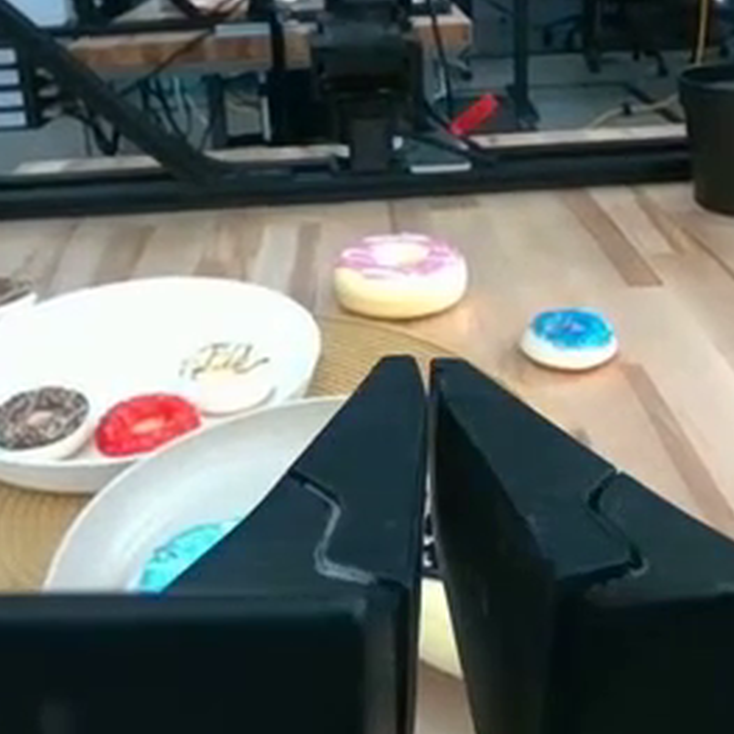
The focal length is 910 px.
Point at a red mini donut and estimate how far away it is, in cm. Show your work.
Pixel: (149, 420)
Endpoints: (97, 439), (195, 406)
Size in pixels = √((195 - 97)² + (439 - 406)²) = 103 px
Actual size ≈ 4.5 cm
Depth = focal length × actual size / size in pixels = 910 × 4.5 / 103 = 39.8 cm
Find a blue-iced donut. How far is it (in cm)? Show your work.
Pixel: (570, 339)
Endpoints: (523, 339), (615, 339)
Size in pixels = 615 - 523 = 92 px
Actual size ≈ 4.8 cm
Depth = focal length × actual size / size in pixels = 910 × 4.8 / 92 = 47.5 cm
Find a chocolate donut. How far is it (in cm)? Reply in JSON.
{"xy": [37, 420], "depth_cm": 42.1}
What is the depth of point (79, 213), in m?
0.775
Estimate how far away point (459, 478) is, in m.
0.087
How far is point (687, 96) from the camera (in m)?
0.679
